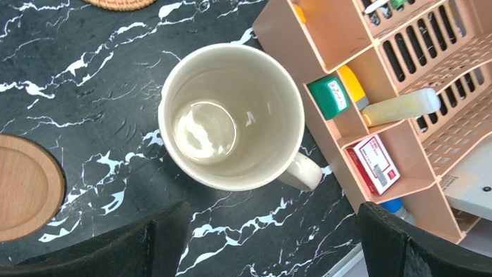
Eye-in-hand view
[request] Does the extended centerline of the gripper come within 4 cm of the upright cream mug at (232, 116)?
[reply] No.
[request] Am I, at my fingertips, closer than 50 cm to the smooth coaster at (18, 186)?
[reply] Yes.
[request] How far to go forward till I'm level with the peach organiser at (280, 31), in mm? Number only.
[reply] 206
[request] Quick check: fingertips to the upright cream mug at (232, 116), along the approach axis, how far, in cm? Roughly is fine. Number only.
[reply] 16
